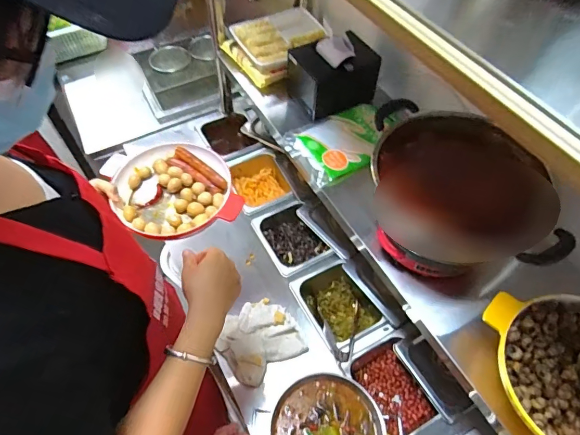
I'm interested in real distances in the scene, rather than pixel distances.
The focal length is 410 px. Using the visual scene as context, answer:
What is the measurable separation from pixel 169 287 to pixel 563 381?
0.534 metres

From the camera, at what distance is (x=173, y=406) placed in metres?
0.437

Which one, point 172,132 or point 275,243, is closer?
point 275,243

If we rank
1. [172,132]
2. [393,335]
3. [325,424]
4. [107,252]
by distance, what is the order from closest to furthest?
[107,252] → [325,424] → [393,335] → [172,132]

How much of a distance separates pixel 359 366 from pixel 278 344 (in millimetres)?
186

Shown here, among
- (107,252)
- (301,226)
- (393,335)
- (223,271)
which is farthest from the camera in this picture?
(301,226)

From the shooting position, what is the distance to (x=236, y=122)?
1.179 m

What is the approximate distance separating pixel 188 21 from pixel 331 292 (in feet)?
3.424

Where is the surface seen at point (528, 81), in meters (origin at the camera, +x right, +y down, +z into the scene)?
(0.269, -0.153, 0.468)

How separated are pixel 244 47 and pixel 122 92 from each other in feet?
2.262

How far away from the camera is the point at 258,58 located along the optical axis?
909 millimetres

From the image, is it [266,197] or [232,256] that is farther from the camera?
[266,197]

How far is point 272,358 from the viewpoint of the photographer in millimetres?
776

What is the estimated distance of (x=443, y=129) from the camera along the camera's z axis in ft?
2.240

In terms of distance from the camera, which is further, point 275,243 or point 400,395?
point 275,243

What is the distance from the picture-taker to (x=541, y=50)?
455 millimetres

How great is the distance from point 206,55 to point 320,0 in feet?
1.660

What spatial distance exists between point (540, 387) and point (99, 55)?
4.967 ft

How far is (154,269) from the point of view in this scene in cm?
55.6

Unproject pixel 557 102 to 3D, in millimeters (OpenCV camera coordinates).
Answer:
(289, -124, 447)

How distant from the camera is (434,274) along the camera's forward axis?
0.653 meters

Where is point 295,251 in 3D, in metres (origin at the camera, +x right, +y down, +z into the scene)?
(0.012, 0.082, 0.989)

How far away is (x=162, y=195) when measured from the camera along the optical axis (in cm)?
74.1
